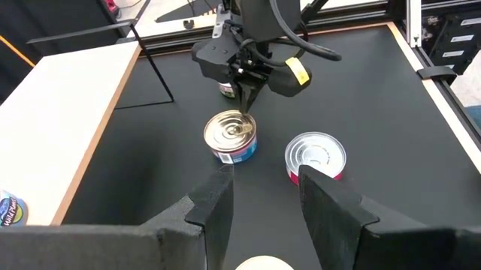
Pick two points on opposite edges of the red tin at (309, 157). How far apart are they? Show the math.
Real size ≈ 8.9 cm
Edge pixels: (285, 161), (345, 152)
Size in the image = √((345 - 285)² + (161 - 152)²) = 61 px
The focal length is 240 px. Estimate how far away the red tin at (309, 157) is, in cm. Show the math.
Depth = focal length × real size / size in the image = 240 × 8.9 / 61 = 35.0 cm
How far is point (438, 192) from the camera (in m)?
0.334
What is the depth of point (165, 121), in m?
0.520
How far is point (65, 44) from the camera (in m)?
1.617
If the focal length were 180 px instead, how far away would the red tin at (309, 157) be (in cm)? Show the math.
Depth = focal length × real size / size in the image = 180 × 8.9 / 61 = 26.3 cm
